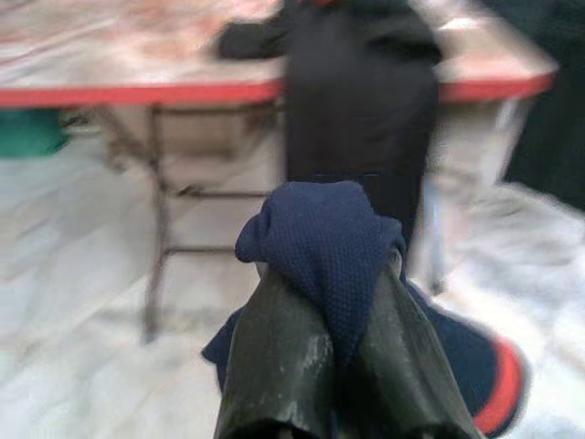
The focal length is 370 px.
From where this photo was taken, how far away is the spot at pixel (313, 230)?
The camera is 6.7 cm from the spot at pixel (313, 230).
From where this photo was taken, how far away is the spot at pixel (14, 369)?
The camera is 84.3 cm from the spot at pixel (14, 369).
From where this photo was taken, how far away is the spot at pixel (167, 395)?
The camera is 77.6 cm from the spot at pixel (167, 395).
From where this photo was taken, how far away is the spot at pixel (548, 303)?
The camera is 88.5 cm from the spot at pixel (548, 303).
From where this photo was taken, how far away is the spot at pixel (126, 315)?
The camera is 91.1 cm from the spot at pixel (126, 315).
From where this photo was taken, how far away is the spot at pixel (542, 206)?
The camera is 109.6 cm from the spot at pixel (542, 206).
